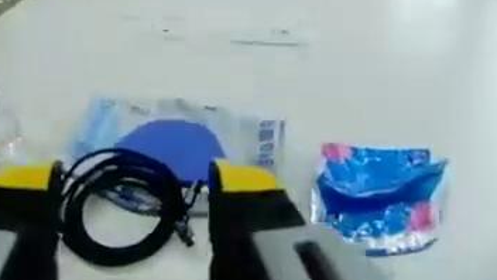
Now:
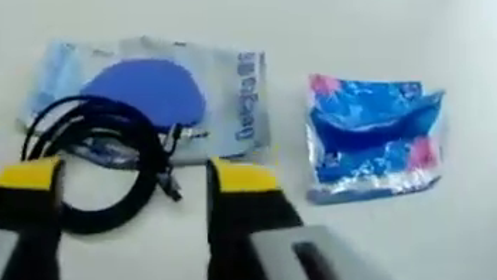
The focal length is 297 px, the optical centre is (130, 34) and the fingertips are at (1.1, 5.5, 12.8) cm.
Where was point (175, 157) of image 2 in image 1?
[194, 209]
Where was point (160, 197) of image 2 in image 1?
[175, 242]
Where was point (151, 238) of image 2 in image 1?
[166, 278]
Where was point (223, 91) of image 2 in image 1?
[244, 154]
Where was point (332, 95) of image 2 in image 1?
[342, 162]
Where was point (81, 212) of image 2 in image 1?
[103, 247]
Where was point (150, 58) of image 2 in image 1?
[182, 120]
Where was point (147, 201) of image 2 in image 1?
[164, 244]
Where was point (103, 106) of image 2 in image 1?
[134, 159]
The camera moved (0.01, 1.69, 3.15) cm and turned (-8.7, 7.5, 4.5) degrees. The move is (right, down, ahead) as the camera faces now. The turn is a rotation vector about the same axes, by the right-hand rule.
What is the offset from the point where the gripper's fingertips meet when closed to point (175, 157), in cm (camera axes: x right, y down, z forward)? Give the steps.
In image 1: (194, 209)
Lens distortion: too large to triangulate
Estimated depth: about 20.5 cm
Right of the camera: about 3.4 cm
Down from the camera: about 9.1 cm
Offset = (right, down, depth) - fingertips = (3.4, 9.1, 20.5) - (1.1, 5.5, 12.8) = (2.3, 3.6, 7.7) cm
If I closed now, would that point be between the fingertips? no
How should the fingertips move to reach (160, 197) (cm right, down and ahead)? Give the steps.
In image 1: (175, 242)
Lens distortion: too large to triangulate
Estimated depth: about 18.8 cm
Right of the camera: about 2.1 cm
Down from the camera: about 11.6 cm
Offset = (right, down, depth) - fingertips = (2.1, 11.6, 18.8) - (1.1, 5.5, 12.8) = (1.0, 6.1, 6.0) cm
If I closed now, would that point be between the fingertips? no
